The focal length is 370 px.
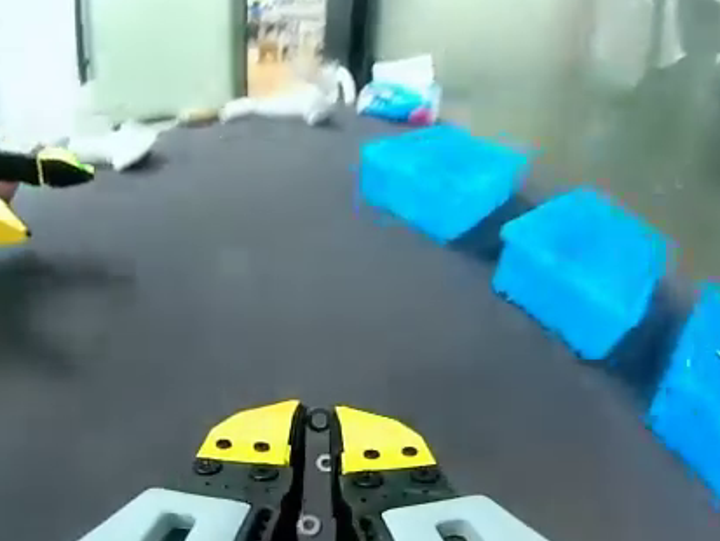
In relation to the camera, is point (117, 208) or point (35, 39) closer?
point (117, 208)

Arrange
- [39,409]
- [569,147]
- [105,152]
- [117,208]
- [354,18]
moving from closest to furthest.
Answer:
[39,409], [117,208], [105,152], [569,147], [354,18]

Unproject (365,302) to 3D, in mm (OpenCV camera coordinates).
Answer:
(4, 22, 254)

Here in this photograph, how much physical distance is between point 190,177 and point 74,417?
0.29 metres

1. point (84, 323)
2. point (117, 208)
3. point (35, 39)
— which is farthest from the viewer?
point (35, 39)

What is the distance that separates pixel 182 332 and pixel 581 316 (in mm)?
264

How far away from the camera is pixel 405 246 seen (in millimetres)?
311

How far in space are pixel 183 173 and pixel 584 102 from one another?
529mm

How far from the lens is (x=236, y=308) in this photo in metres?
0.23

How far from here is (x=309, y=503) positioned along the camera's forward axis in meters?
0.14

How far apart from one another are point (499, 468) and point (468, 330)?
0.10 m

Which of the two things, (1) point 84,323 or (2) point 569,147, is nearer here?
(1) point 84,323

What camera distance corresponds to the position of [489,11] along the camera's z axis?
45.9 cm

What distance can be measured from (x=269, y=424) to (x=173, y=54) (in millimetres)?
1693

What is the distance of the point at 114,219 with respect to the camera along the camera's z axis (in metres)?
0.29

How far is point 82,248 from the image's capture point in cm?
25.5

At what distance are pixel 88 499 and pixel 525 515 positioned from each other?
213mm

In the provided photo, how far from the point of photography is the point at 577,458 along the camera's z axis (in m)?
0.17

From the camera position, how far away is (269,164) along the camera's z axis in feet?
1.34

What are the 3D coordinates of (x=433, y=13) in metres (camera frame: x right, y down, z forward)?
(0.150, -0.467, 0.553)

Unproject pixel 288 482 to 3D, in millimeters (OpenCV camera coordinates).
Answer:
(-14, 45, 68)

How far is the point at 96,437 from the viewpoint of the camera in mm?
144
